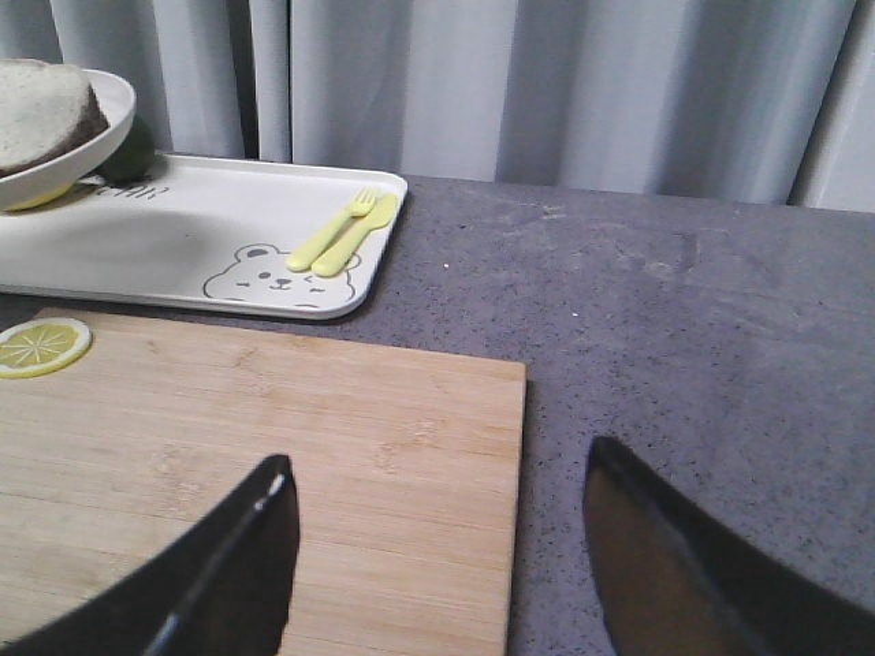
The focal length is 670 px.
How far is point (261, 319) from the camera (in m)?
0.483
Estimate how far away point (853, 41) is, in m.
0.611
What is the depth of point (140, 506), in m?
0.321
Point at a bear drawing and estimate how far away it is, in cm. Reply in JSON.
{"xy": [280, 274], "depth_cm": 53.1}
